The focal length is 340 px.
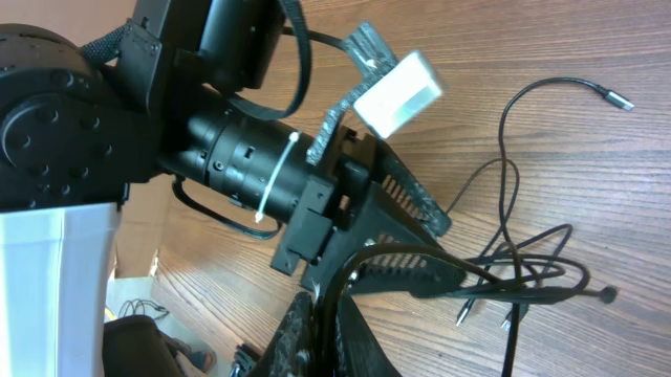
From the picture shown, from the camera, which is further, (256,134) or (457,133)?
(457,133)

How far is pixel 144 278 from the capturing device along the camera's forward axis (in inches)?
36.65

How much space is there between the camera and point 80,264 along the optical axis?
18.3 centimetres

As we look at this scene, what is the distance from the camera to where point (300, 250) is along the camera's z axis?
0.583ft

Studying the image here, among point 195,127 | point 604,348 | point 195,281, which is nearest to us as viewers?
point 195,127

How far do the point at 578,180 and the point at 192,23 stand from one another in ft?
1.416

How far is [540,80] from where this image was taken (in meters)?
0.434

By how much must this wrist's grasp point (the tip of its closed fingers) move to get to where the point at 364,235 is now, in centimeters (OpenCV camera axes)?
(1.6, -1.0, 7.7)

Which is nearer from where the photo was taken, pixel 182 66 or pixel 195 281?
pixel 182 66

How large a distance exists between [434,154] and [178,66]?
40.0 centimetres

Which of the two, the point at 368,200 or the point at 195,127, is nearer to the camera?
the point at 368,200

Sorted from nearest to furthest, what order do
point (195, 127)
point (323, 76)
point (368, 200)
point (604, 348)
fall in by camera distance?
point (368, 200), point (195, 127), point (604, 348), point (323, 76)

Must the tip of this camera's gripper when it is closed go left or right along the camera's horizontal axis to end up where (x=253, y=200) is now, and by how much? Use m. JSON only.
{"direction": "left", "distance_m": 0.047}

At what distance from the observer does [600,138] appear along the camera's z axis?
38.9cm

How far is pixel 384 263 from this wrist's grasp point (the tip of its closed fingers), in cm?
9.6

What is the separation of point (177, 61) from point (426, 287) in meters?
0.182

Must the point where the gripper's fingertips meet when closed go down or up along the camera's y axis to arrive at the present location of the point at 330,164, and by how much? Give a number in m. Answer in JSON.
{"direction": "up", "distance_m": 0.047}

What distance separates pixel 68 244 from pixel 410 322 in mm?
439

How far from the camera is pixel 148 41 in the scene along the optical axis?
17.0 centimetres

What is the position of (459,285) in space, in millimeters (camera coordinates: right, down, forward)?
(71, 55, 190)

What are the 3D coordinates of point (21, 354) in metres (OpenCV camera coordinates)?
(-0.174, 0.094, 0.189)

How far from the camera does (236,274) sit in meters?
0.734

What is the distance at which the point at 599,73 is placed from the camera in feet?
1.305

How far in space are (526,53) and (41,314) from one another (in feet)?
1.810

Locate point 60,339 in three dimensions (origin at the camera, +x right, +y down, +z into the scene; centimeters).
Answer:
(-16.1, 9.1, 19.9)

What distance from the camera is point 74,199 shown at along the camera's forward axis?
0.528 feet

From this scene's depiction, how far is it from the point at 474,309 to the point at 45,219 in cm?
45.6
